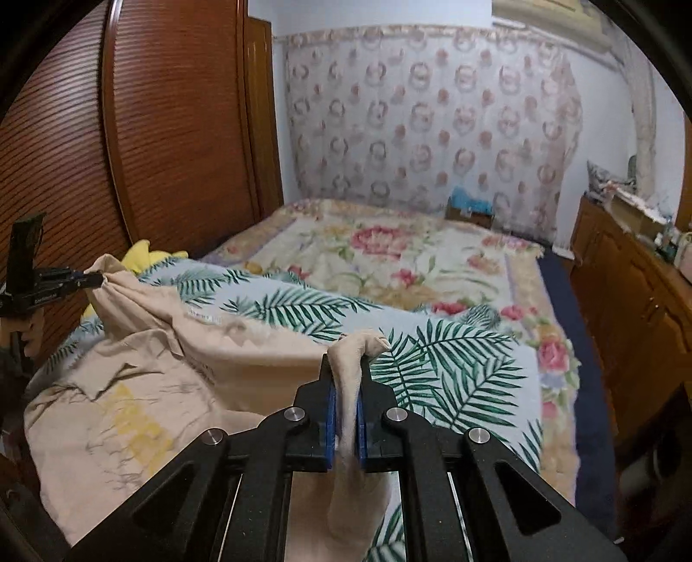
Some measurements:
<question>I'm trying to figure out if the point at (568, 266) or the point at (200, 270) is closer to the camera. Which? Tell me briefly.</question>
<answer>Should be the point at (200, 270).</answer>
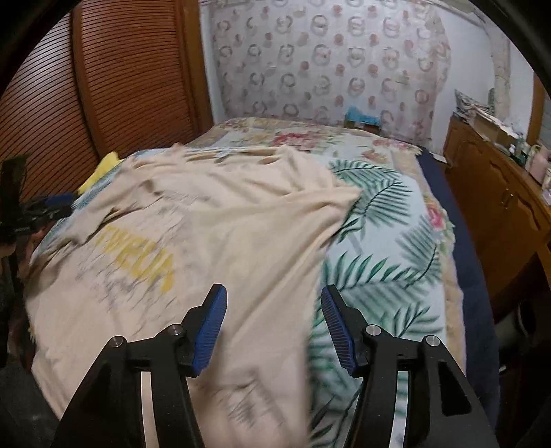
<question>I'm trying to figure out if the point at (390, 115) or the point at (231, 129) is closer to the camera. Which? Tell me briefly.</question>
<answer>Should be the point at (231, 129).</answer>
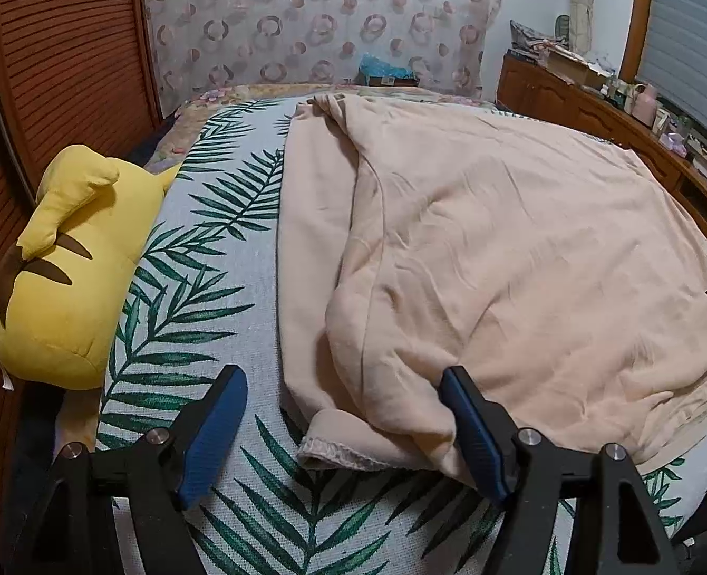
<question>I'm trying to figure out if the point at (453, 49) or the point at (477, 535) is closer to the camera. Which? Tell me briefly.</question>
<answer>Should be the point at (477, 535).</answer>
